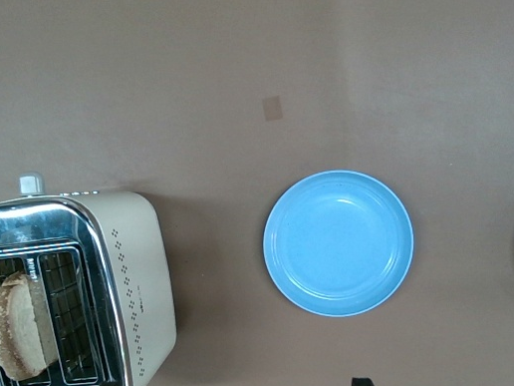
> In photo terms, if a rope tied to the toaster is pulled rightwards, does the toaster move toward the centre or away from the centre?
toward the centre
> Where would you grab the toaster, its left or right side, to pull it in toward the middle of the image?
right
